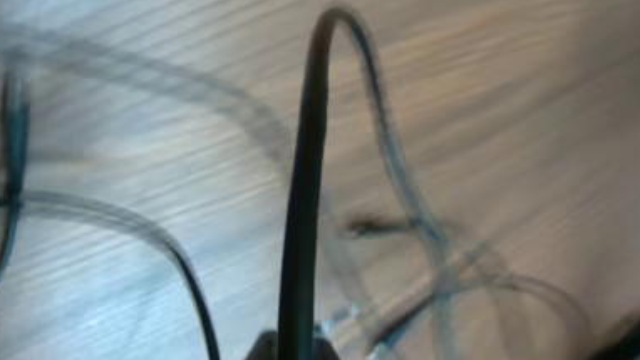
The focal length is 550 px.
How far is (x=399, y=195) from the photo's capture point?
0.343 metres

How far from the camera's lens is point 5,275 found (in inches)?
9.49

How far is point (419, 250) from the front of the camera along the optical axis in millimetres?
369

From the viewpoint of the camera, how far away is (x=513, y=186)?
1.294 feet

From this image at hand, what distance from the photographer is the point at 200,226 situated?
28.2cm

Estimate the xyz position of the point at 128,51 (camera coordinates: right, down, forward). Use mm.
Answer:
(-85, -57, 236)

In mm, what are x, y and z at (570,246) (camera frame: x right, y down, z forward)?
(206, 55, 456)

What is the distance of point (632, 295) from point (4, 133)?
0.552m

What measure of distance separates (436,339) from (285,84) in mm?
236

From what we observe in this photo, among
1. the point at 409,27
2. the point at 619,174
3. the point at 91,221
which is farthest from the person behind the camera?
the point at 619,174

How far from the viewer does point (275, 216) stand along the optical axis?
0.303 m

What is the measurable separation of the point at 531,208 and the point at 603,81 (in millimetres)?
108

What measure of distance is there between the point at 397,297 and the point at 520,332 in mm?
151

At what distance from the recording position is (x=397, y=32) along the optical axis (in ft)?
0.995

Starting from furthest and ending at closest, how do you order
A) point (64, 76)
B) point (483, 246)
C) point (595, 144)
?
point (595, 144)
point (483, 246)
point (64, 76)

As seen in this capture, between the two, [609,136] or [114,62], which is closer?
[114,62]

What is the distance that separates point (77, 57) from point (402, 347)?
288mm

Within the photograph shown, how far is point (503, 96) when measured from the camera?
360 mm

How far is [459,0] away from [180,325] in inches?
9.57

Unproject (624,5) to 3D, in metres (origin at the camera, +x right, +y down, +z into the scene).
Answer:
(0.217, -0.124, 0.391)

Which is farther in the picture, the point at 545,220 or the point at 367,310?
the point at 545,220

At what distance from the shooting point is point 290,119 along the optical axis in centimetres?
28.8

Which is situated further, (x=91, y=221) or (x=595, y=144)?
(x=595, y=144)
